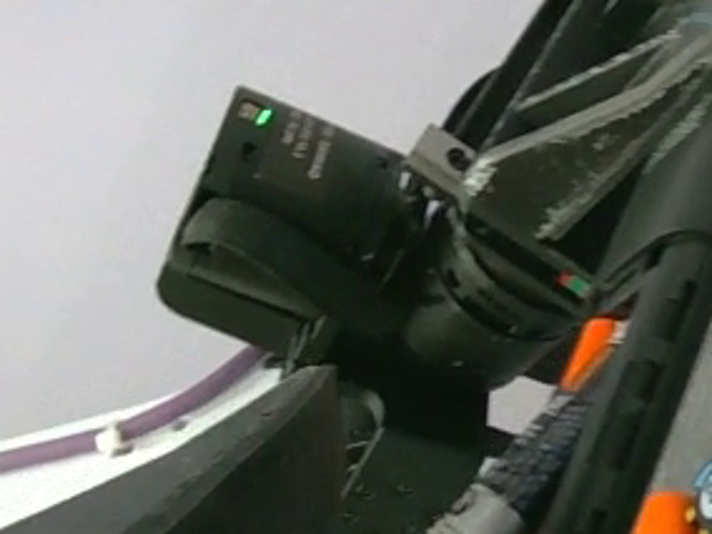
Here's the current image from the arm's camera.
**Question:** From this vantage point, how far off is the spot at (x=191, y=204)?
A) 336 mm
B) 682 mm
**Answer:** A

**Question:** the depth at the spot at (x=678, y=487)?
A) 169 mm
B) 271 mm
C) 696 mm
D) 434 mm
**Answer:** C

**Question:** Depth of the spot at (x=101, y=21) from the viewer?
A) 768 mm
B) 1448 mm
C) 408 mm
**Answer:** A

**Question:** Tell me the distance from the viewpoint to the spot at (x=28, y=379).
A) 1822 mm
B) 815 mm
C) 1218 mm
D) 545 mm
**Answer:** B

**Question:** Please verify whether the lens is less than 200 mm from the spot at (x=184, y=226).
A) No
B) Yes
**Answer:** A

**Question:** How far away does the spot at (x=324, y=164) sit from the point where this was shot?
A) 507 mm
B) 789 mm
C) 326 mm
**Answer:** C

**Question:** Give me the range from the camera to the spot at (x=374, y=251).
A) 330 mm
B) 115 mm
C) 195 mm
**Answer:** A

